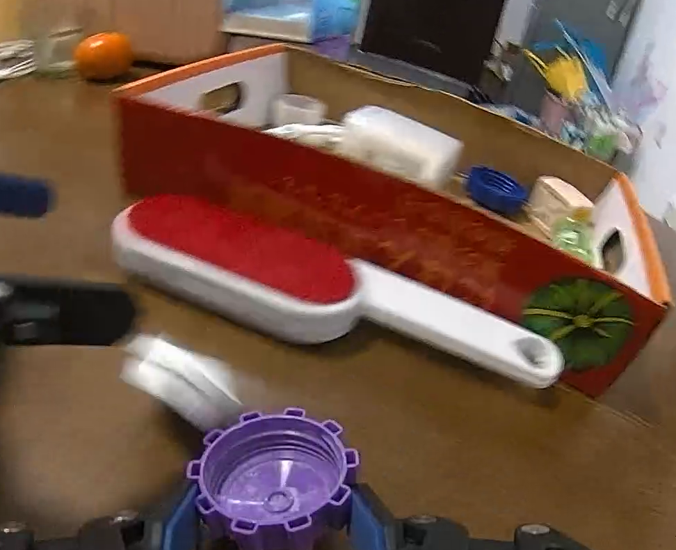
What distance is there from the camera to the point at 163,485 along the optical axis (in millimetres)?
164

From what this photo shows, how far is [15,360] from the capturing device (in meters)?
0.191

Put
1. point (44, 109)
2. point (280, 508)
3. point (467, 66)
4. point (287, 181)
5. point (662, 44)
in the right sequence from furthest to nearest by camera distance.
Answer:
point (467, 66), point (662, 44), point (44, 109), point (287, 181), point (280, 508)

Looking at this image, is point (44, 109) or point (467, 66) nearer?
point (44, 109)

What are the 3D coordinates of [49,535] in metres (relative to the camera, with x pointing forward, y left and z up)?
(0.136, 0.095, -0.084)

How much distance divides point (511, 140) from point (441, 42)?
439.4cm

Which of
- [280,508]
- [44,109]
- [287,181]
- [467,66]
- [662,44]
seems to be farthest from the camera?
[467,66]

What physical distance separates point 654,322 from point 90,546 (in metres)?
0.250

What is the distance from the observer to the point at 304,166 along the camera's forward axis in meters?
0.255

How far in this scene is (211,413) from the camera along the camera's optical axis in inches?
5.99

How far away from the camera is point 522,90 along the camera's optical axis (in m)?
2.724

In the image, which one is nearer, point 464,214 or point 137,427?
point 137,427

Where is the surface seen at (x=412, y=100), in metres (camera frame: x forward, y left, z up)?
(0.432, -0.066, 0.153)

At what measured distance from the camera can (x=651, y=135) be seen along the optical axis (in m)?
1.611

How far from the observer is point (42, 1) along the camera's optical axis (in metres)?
0.476

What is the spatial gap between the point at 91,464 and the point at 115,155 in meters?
0.263

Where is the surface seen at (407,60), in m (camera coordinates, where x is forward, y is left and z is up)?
(4.440, -0.670, 1.974)

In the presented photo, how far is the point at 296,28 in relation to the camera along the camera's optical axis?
477 millimetres

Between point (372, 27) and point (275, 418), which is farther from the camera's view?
point (372, 27)

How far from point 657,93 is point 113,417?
84.39 inches

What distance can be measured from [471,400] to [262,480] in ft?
0.410

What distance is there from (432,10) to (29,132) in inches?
177.12

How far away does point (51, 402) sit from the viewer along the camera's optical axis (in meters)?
0.179
